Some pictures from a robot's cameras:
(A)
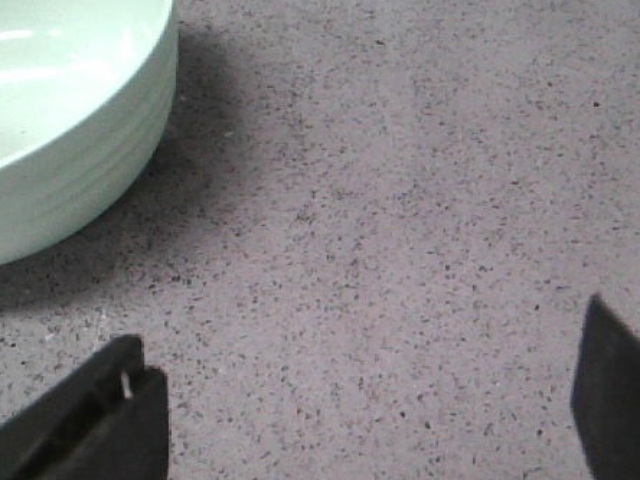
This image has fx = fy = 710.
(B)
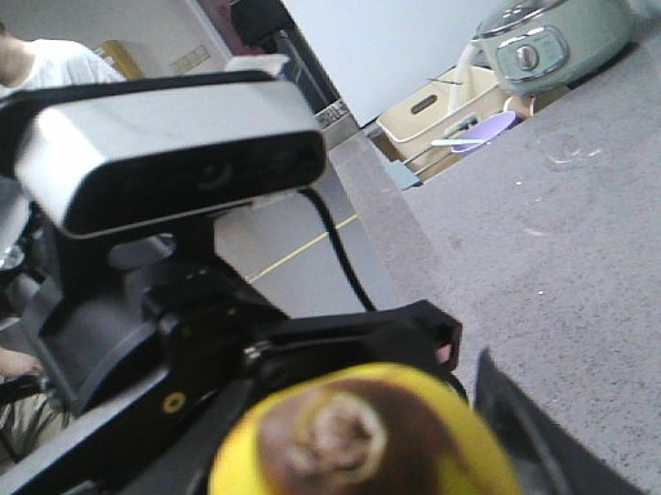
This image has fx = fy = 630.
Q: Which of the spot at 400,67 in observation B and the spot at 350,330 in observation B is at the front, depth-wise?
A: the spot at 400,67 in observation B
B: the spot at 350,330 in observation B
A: B
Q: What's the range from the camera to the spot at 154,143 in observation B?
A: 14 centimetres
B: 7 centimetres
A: A
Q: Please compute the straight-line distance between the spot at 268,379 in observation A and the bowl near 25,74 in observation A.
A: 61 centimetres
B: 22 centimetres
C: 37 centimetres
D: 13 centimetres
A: B
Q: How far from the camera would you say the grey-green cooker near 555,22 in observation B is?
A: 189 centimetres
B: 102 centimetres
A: B
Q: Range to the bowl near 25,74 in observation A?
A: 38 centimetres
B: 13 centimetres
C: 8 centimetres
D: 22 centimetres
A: A
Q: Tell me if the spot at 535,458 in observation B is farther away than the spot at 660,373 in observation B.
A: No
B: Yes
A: A
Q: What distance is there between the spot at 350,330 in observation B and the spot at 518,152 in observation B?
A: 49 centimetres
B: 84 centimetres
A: B
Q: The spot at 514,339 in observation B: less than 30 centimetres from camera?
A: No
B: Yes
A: A
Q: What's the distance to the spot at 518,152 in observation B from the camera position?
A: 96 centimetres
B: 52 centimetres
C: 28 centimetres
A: A
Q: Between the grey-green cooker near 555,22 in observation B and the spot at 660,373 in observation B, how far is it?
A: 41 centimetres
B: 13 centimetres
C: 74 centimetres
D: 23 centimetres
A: C
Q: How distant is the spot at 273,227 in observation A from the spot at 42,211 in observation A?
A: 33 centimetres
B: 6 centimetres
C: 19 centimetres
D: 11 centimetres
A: D
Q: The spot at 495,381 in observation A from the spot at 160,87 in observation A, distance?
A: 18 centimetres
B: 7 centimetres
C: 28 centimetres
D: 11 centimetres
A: A
